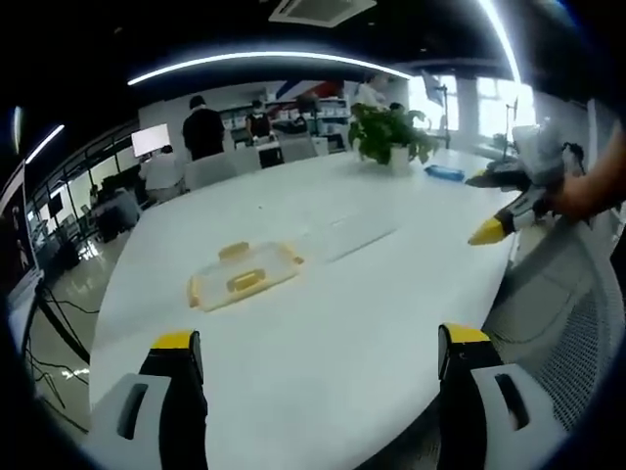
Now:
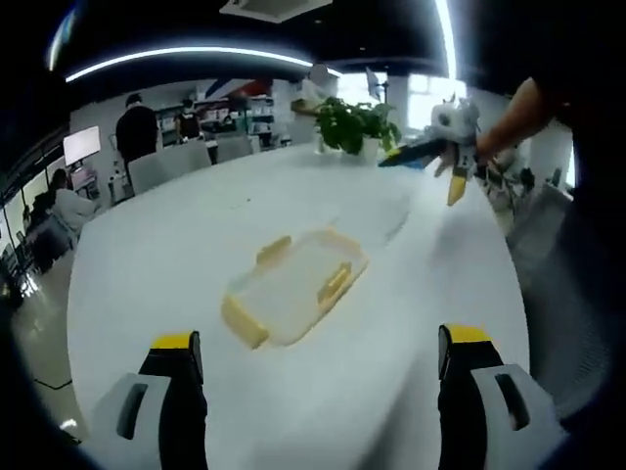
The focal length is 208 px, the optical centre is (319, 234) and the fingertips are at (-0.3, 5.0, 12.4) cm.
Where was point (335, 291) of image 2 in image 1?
[244, 287]
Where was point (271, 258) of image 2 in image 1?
[232, 256]
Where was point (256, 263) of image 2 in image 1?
[220, 259]
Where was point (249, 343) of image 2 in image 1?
[190, 303]
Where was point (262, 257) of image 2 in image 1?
[223, 255]
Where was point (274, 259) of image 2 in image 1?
[236, 258]
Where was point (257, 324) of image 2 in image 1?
[195, 295]
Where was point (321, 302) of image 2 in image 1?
[231, 291]
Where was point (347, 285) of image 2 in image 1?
[262, 287]
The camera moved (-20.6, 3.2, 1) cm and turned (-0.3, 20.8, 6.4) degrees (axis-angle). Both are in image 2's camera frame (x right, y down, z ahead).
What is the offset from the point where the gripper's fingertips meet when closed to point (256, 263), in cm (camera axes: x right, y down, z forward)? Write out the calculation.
Same point in image 1: (220, 259)
Lens distortion: too large to triangulate
Estimated depth ≈ 24.5 cm
Right of the camera ≈ -7.7 cm
Down from the camera ≈ 3.6 cm
Offset = (right, down, depth) - fingertips = (-7.7, 3.6, 24.5) - (-0.3, 5.0, 12.4) = (-7.4, -1.4, 12.1) cm
Between the fingers? no
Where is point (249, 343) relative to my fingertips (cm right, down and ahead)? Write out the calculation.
Same point in image 1: (190, 303)
Lens distortion: too large to triangulate
Estimated depth ≈ 17.1 cm
Right of the camera ≈ -6.7 cm
Down from the camera ≈ 10.3 cm
Offset = (right, down, depth) - fingertips = (-6.7, 10.3, 17.1) - (-0.3, 5.0, 12.4) = (-6.4, 5.3, 4.7) cm
Between the fingers? no
